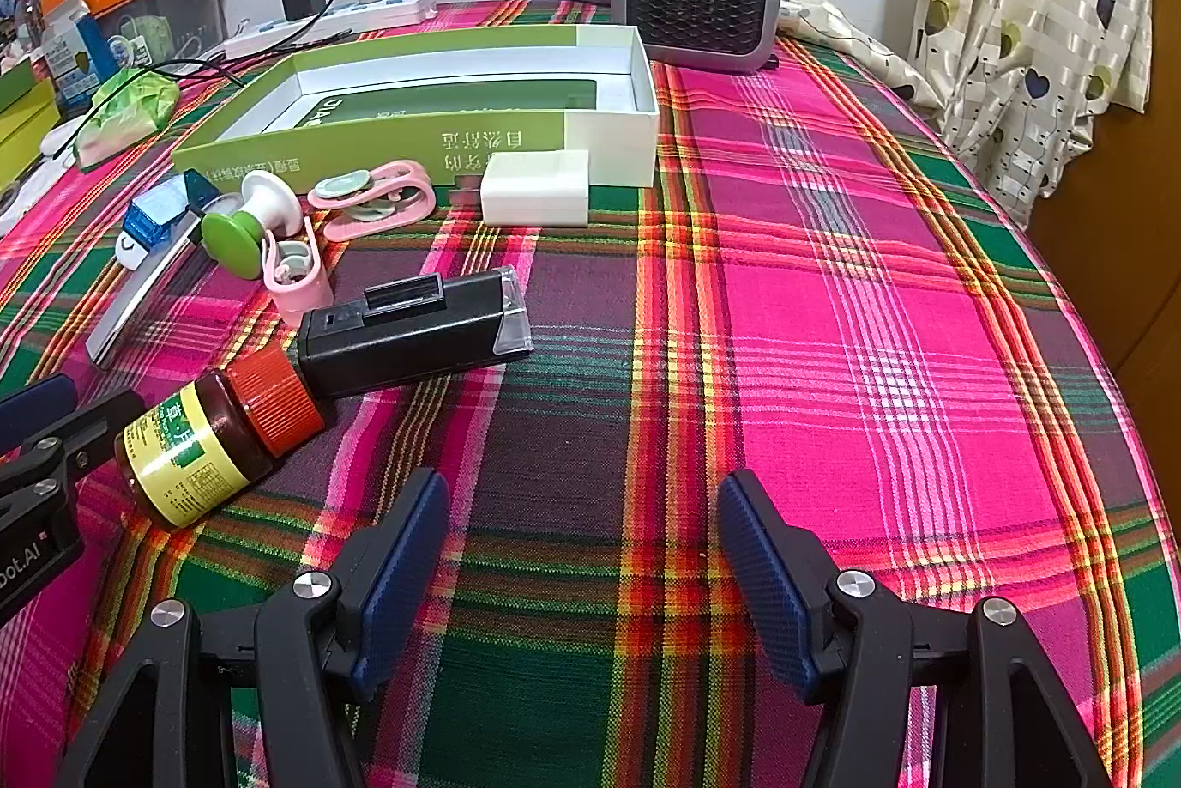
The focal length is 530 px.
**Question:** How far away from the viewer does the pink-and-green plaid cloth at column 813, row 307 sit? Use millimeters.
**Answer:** 168 millimeters.

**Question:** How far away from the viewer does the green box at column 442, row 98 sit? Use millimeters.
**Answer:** 286 millimeters.

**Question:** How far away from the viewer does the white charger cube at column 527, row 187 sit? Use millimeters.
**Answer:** 184 millimeters.

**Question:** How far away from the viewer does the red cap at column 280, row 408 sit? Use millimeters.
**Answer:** 116 millimeters.

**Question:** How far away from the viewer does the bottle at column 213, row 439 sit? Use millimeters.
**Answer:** 102 millimeters.

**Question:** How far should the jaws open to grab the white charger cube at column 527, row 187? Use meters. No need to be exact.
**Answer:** 0.04 meters.

